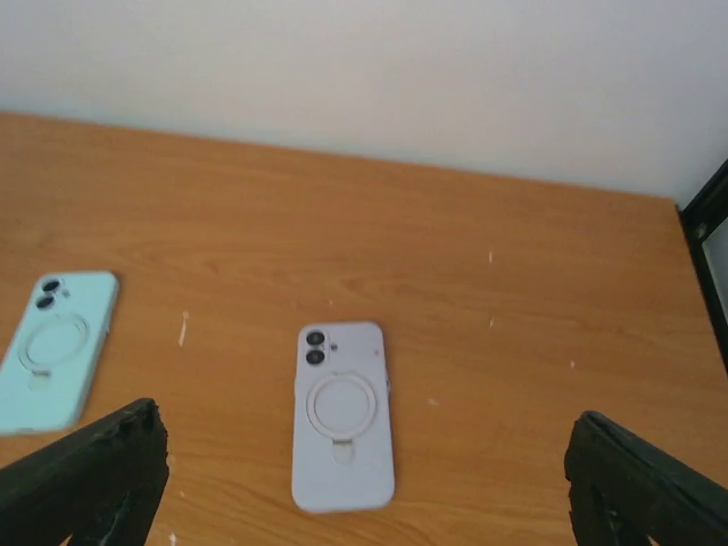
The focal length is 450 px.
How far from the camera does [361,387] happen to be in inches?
14.44

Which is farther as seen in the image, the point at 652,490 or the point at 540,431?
the point at 540,431

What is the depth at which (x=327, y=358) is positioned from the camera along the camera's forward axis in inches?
15.05

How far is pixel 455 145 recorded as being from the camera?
20.73 inches

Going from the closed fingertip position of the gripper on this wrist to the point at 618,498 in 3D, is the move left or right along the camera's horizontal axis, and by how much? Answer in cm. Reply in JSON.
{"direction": "right", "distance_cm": 4.6}

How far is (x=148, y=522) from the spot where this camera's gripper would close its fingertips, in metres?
0.048

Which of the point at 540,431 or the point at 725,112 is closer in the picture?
the point at 540,431

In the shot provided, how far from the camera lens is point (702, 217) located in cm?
51.4

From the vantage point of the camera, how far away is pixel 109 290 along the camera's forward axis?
0.423m

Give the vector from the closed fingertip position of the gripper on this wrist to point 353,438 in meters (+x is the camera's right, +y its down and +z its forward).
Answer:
(-0.009, 0.096, 0.246)

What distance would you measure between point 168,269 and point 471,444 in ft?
1.090

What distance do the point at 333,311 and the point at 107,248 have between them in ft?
0.837

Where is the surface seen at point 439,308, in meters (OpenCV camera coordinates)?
(0.073, 0.036, 0.427)

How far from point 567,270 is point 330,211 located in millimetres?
259

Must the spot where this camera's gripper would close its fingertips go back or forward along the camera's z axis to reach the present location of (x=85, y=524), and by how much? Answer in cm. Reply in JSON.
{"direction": "back", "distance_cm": 1.8}

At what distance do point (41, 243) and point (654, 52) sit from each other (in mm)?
639

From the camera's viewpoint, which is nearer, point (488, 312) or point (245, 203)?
point (488, 312)

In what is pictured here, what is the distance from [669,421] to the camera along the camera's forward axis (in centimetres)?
36.3

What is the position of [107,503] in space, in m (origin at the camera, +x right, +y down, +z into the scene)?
(-0.047, 0.043, 0.081)

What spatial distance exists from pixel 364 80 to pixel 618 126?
0.275 metres

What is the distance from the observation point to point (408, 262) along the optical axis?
0.460 m

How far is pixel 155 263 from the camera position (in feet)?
1.498

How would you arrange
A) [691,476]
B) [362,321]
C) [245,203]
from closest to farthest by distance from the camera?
[691,476] < [362,321] < [245,203]

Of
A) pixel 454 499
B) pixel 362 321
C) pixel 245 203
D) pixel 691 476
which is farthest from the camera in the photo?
pixel 245 203

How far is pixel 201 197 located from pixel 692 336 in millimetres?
525

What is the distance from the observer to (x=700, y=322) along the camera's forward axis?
16.49 inches

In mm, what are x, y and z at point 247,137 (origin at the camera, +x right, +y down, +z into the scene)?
(-151, -174, 576)
